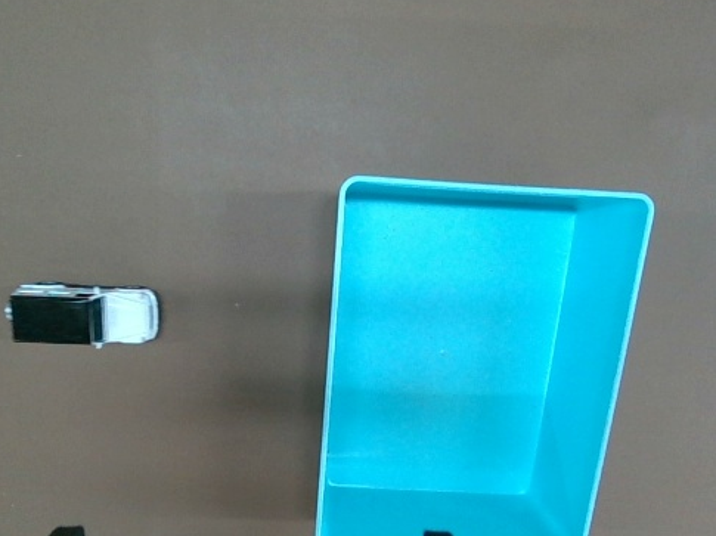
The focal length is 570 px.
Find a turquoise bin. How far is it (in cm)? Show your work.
Pixel: (486, 297)
Endpoints: (327, 361), (619, 381)
Span in the image = √((619 - 327)² + (381 - 361)²) = 293 px
True span ≈ 25.4 cm
Depth = focal length · true span / span in the image = 570 · 25.4 / 293 = 49.4 cm
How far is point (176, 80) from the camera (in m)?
0.50
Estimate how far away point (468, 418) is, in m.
0.58
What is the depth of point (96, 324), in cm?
47.1
